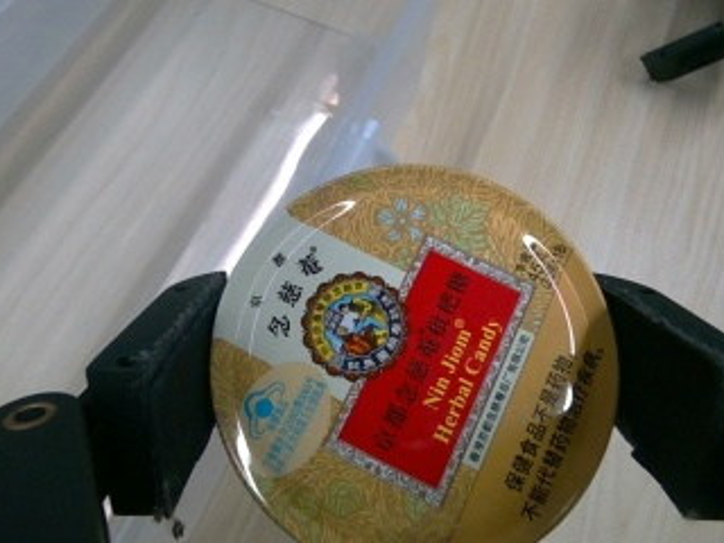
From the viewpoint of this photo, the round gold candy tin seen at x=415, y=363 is 7.8 centimeters away.
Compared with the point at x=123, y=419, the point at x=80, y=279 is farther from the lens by 18.3 centimeters.
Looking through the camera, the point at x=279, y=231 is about 8.2 centimeters away.
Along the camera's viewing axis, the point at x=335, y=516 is 7.5 centimeters out.
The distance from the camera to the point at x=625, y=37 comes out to 31.3 centimeters.
